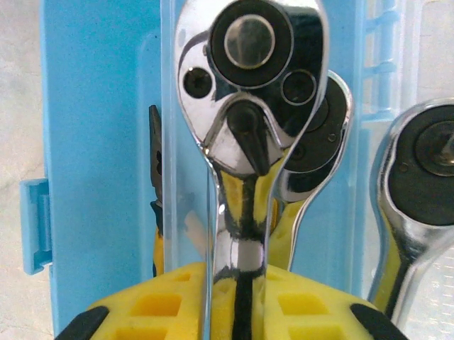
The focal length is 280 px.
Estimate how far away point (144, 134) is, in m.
0.201
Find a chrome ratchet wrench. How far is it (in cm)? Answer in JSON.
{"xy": [412, 178], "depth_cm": 7.1}
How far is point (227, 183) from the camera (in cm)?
6.3
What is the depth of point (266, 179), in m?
0.062
